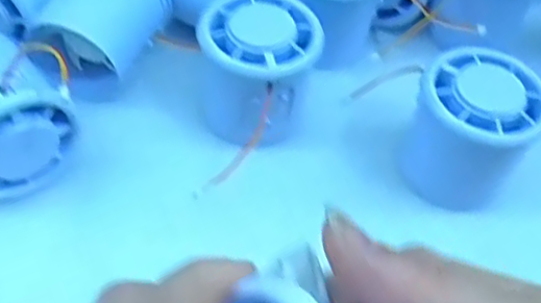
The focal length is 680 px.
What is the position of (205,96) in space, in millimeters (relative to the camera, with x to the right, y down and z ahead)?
(-33, -28, 342)

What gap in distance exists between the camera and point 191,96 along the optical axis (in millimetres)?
342

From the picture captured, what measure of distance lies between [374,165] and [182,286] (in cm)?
21.4

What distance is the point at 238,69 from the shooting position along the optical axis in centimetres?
29.7

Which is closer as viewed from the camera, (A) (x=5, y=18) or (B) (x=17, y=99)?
(B) (x=17, y=99)

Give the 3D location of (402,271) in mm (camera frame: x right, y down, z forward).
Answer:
(29, 27, 153)

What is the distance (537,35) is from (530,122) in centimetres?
12.4

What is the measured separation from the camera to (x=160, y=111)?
13.31 inches

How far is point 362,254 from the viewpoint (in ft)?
0.503

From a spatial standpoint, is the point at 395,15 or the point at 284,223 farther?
the point at 395,15

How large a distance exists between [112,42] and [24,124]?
78 millimetres

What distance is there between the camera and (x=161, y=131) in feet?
1.090

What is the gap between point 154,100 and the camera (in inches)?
13.44

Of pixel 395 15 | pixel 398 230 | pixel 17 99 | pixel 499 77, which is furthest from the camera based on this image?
pixel 395 15

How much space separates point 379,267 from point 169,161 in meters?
0.187

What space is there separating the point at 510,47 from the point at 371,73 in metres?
0.086

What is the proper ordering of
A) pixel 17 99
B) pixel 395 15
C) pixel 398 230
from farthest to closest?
pixel 395 15 > pixel 398 230 > pixel 17 99

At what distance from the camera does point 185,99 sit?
341mm

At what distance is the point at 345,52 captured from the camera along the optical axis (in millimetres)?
370

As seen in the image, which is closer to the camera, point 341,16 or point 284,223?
point 284,223

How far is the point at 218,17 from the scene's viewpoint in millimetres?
314

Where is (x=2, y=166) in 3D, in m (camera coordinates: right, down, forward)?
(-0.112, 0.006, 0.281)

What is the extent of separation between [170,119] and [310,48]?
0.260 feet
